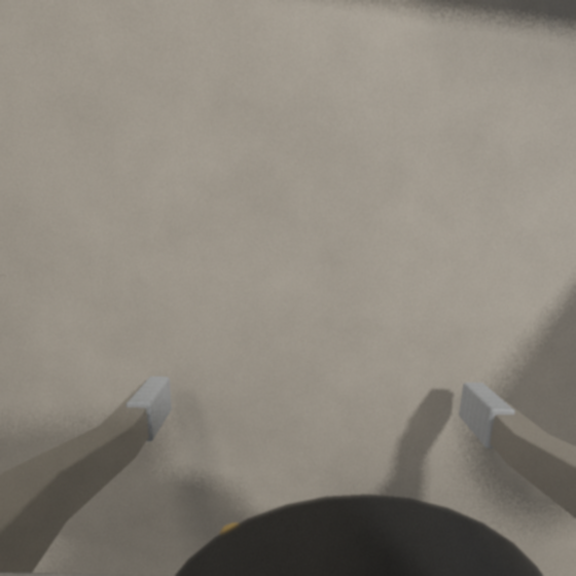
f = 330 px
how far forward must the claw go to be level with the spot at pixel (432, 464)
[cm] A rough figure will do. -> 1 centimeter
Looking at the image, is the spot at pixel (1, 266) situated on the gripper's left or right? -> left
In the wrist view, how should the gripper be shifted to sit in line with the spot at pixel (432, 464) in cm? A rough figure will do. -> right by 5 centimeters, down by 4 centimeters
